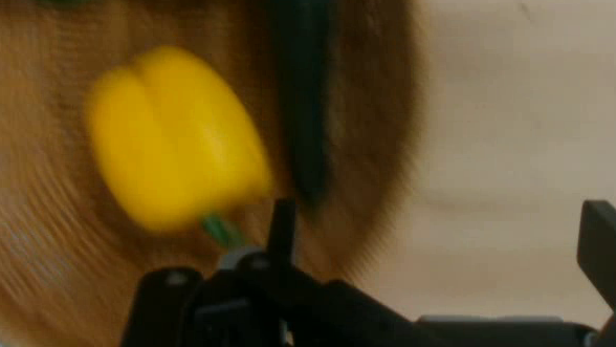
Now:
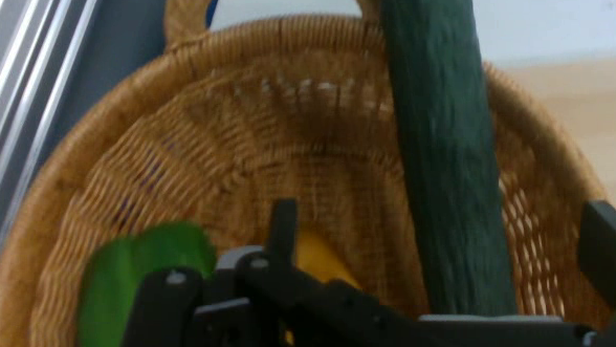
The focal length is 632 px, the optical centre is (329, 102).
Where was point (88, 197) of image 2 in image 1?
out of view
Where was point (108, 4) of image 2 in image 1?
out of view
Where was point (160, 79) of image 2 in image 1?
out of view
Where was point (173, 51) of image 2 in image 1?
out of view
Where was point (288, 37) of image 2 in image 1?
out of view
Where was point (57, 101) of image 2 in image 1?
out of view
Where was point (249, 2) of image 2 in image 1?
out of view
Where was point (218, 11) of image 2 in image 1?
out of view
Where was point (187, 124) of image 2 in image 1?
out of view
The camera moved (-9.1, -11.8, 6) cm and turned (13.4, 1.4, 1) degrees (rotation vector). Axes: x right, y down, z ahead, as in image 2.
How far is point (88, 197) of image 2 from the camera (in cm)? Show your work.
Same point in image 1: out of view, so can't triangulate
Depth ≈ 30.7 cm
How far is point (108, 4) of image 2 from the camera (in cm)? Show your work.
Same point in image 1: out of view, so can't triangulate
Depth ≈ 59.7 cm
